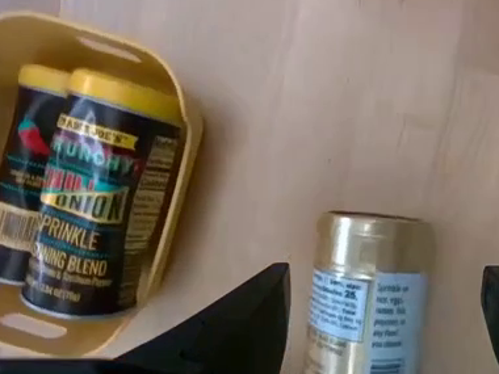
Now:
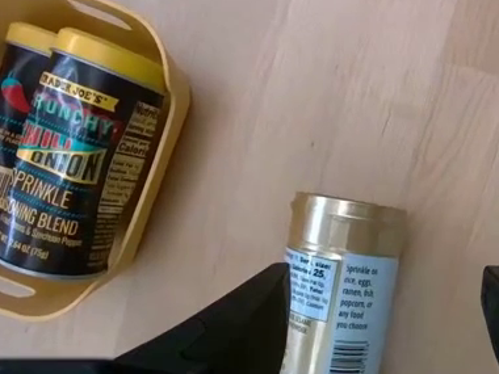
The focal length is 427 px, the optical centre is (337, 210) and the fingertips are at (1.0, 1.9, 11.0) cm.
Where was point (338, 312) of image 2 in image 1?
[372, 331]
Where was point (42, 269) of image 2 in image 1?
[74, 311]
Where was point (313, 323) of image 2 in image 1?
[347, 344]
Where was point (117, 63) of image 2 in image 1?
[133, 101]
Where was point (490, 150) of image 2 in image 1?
out of view
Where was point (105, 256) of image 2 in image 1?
[133, 292]
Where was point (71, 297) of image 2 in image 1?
[104, 335]
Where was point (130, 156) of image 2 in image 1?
[151, 190]
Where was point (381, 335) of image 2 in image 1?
[415, 350]
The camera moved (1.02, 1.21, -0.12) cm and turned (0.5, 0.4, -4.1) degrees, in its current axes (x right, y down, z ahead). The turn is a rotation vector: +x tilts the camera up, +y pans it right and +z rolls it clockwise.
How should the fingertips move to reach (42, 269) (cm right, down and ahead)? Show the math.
In image 1: (74, 311)
Lens distortion: small
Without the rotation = (74, 311) rotated by (-0.5, -0.4, 4.1) degrees = (63, 296)
Shift in y = 296 - 269 = 27 px
Pixels from centre = 296 - 210 = 86 px
Depth = (focal length * move down - pixels from centre * move ahead) / shift = (427 * 1.21 - 86 * (-0.12)) / 27 = (516.67 - (-10.32)) / 27 = 526.99 / 27 = 19.5 cm
Right of the camera = (x - centre x) * depth / focal length = (42 - 337) * 19.5 / 427 = -13.5 cm
Down from the camera = (y - centre y) * depth / focal length = (269 - 210) * 19.5 / 427 = 2.7 cm
Offset = (right, down, depth) - fingertips = (-13.5, 2.7, 19.5) - (1.0, 1.9, 11.0) = (-14.5, 0.8, 8.5) cm
Between the fingers? no
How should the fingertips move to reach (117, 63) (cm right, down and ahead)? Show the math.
In image 1: (133, 101)
Lens distortion: small
Without the rotation = (133, 101) rotated by (-0.5, -0.4, 4.1) degrees = (138, 90)
Shift in y = 90 - 63 = 27 px
Pixels from centre = 90 - 210 = -120 px
Depth = (focal length * move down - pixels from centre * move ahead) / shift = (427 * 1.21 - (-120) * (-0.12)) / 27 = (516.67 - 14.4) / 27 = 502.27 / 27 = 18.6 cm
Right of the camera: about -9.7 cm
Down from the camera: about -6.5 cm
Offset = (right, down, depth) - fingertips = (-9.7, -6.5, 18.6) - (1.0, 1.9, 11.0) = (-10.7, -8.4, 7.6) cm
Between the fingers? no
